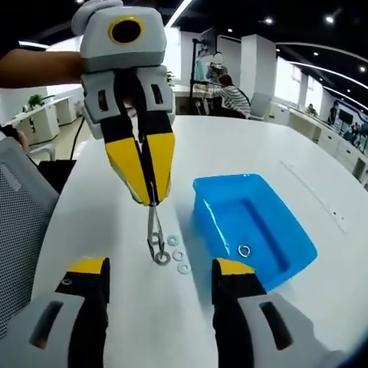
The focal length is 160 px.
Estimate the distance between the camera and pixel (x=184, y=67). Roughly is fine. Use a full sentence.
In this image, the depth of pixel (x=184, y=67) is roughly 3.4 m.
By how much does the camera's distance to pixel (x=253, y=88) exceed its distance to pixel (x=144, y=204)? Roughly is fine. Use a full sentence.
In this image, pixel (x=253, y=88) is behind pixel (x=144, y=204) by roughly 3.0 m.
Work out how far pixel (x=37, y=229) is from the camera's viewpoint. Roughly is fine. Use a full sentence.
The depth at pixel (x=37, y=229) is 0.2 m.
Is pixel (x=175, y=72) nearer the camera than pixel (x=133, y=271), or is it the reverse? Use a full sentence.
Of pixel (x=133, y=271) and pixel (x=175, y=72), the one nearer the lens is pixel (x=133, y=271).
Please compute the straight-line distance between pixel (x=184, y=67) and pixel (x=37, y=229). Roughly is fine. Use a full sentence.
Measured in 3D, the distance from pixel (x=184, y=67) to pixel (x=37, y=229) is 4.4 m.
What is the Euclidean distance between pixel (x=282, y=80) and pixel (x=253, y=88)? Roughly is fine. Use a full sentence.
Pixel (x=282, y=80) and pixel (x=253, y=88) are 1.6 m apart.
What is the depth value of pixel (x=282, y=80)? Roughly is fine. Use a full sentence.
Judging by eye, pixel (x=282, y=80) is 3.5 m from the camera.
